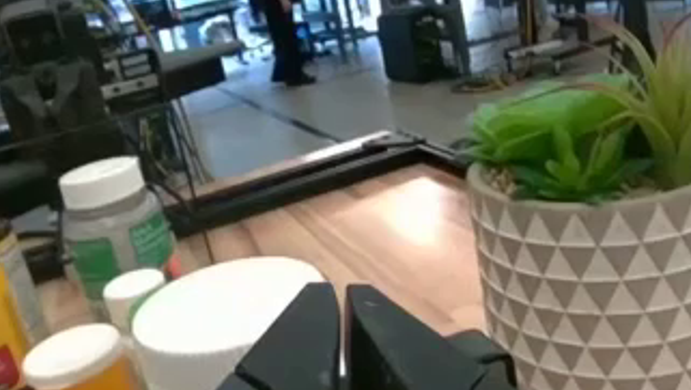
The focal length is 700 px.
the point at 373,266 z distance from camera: 24 inches
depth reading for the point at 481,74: 208 inches
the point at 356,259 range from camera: 25 inches
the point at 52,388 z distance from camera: 12 inches
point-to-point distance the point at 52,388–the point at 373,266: 14 inches
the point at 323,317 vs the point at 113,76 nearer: the point at 323,317
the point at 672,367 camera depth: 14 inches
